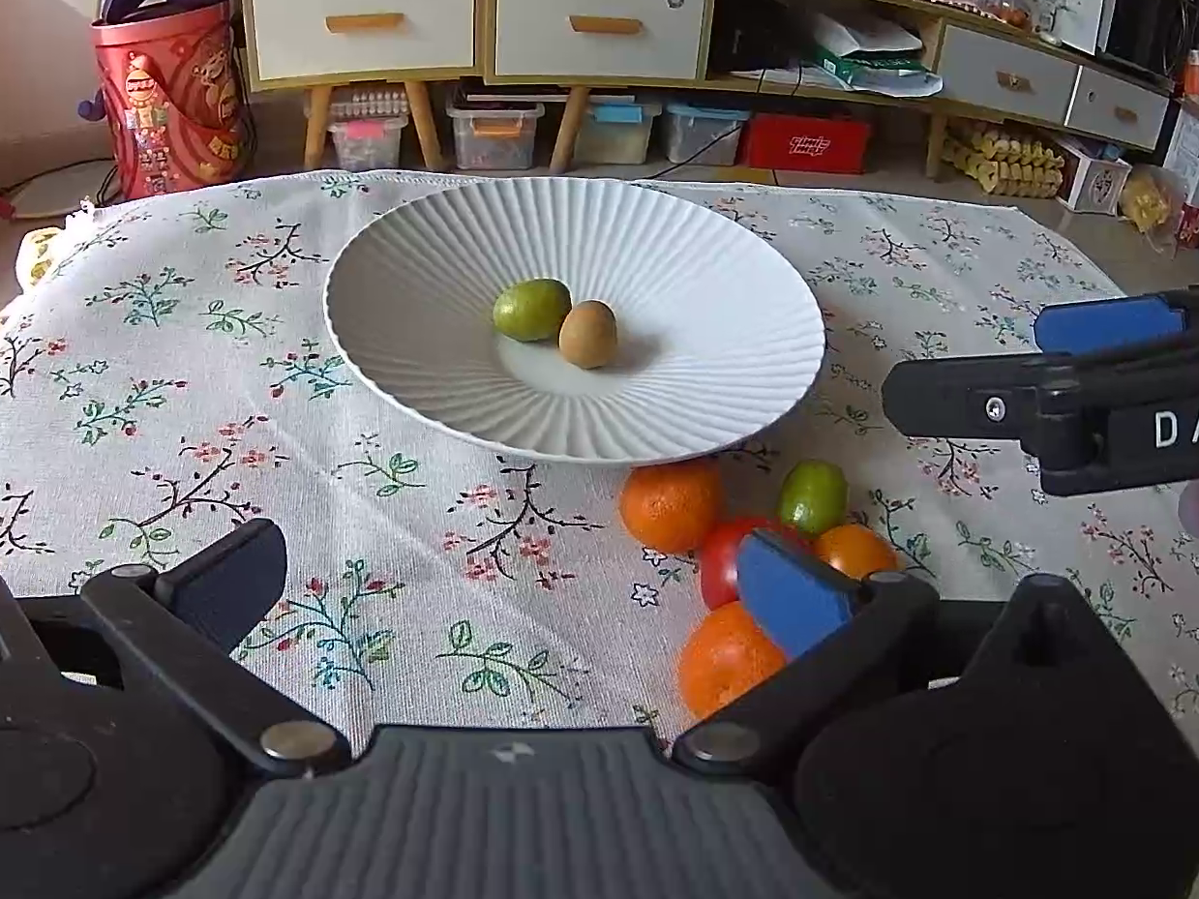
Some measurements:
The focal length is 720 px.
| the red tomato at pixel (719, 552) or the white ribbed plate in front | The red tomato. |
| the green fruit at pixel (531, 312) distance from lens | 12 inches. |
